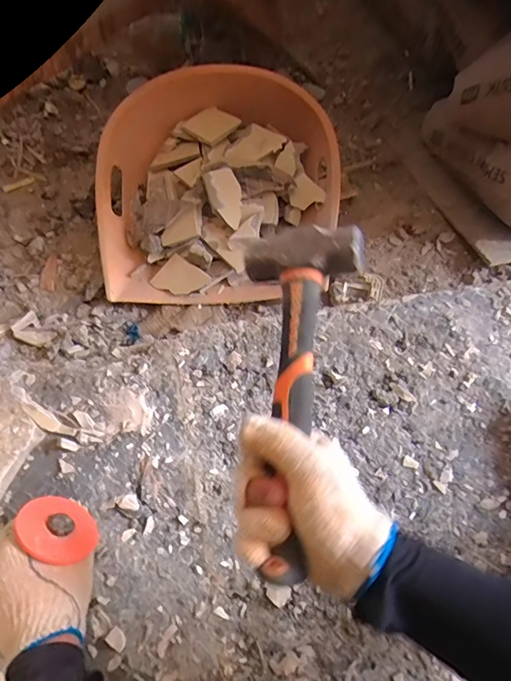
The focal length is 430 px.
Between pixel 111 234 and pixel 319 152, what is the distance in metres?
0.388

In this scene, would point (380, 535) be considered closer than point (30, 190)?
Yes

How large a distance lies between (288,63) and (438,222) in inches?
20.61

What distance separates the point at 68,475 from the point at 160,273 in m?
0.356

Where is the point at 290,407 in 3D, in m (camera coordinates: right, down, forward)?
(0.027, 0.053, 0.335)

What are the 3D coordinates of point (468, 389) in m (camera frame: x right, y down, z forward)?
(0.296, 0.068, 0.592)

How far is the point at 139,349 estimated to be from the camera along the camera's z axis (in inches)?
24.20

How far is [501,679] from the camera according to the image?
289 millimetres

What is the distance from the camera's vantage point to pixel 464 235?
2.594 ft

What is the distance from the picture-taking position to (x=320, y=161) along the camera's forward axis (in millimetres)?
747

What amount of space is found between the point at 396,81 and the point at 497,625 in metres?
1.034

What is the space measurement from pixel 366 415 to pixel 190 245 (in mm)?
395

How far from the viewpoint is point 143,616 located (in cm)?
47.3

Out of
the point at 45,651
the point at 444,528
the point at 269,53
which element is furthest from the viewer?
the point at 269,53

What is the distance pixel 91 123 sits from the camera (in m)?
0.929

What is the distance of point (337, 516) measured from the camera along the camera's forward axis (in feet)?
0.934

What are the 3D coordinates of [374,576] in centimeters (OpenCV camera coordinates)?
(7.7, 15.3, 27.7)

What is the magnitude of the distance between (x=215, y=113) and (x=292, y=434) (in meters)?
0.680

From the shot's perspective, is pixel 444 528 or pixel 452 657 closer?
pixel 452 657

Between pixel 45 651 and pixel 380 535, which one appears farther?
pixel 45 651

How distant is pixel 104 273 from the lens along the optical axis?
2.313 feet

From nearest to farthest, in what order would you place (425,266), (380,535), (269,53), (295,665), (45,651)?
(380,535), (45,651), (295,665), (425,266), (269,53)

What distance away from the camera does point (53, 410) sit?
552 mm
